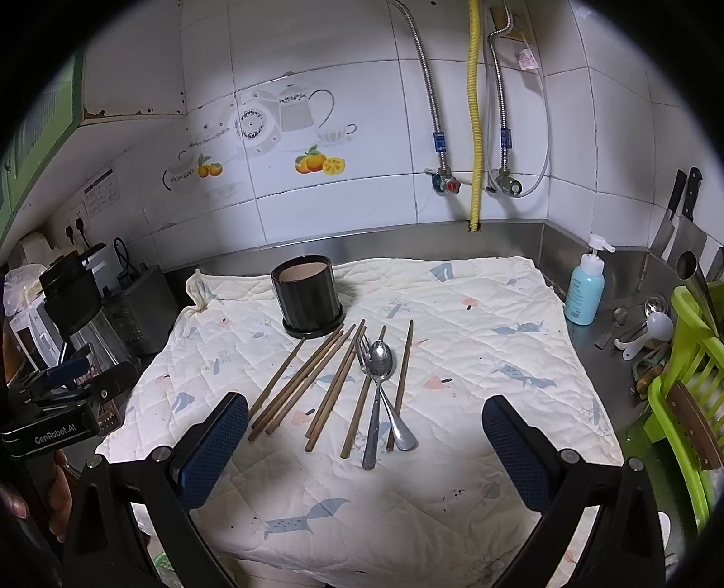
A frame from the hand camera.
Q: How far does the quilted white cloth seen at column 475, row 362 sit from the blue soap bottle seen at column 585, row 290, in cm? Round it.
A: Looks like 25 cm.
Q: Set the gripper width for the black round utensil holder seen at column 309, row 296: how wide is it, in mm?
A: Probably around 95 mm.
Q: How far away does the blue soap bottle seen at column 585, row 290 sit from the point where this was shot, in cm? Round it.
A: The camera is 36 cm from the blue soap bottle seen at column 585, row 290.
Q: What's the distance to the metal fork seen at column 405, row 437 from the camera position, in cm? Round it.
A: I'd estimate 28 cm.
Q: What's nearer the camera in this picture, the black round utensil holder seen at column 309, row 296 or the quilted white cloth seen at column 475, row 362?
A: The quilted white cloth, I think.
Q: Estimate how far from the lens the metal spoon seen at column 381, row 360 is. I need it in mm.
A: 360 mm, roughly.
